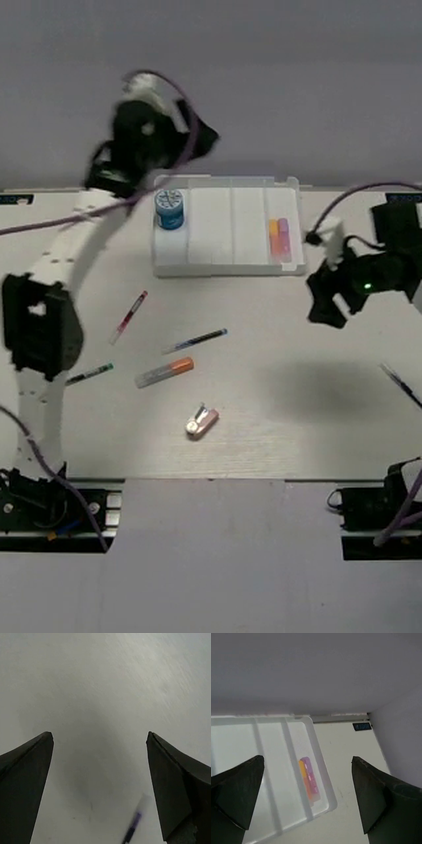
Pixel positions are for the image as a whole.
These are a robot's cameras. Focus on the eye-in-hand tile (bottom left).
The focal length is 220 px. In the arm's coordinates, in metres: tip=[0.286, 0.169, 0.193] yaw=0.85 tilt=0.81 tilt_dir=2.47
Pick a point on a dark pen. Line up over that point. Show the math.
Dark pen: at (132, 828)
Spot straight below the gripper: (111, 713)
Offset right in the picture ≈ 0.035 m
Offset up in the picture ≈ -0.186 m
Picture right, in the arm's axes = (cos(yaw), sin(yaw)) = (cos(0.85), sin(0.85)) = (0.660, 0.751)
Picture up, in the arm's axes = (-sin(yaw), cos(yaw)) = (-0.751, 0.660)
Move = offset right × picture right + offset up × picture up = 0.035 × (0.660, 0.751) + (-0.186) × (-0.751, 0.660) = (0.163, -0.096) m
New position = tip + move = (0.286, 0.169) + (0.163, -0.096) = (0.449, 0.073) m
Distance to move = √(0.163² + (-0.096)²) = 0.189 m
Lined up to begin with (within 0.02 m)? 0.189 ≥ 0.02, so no
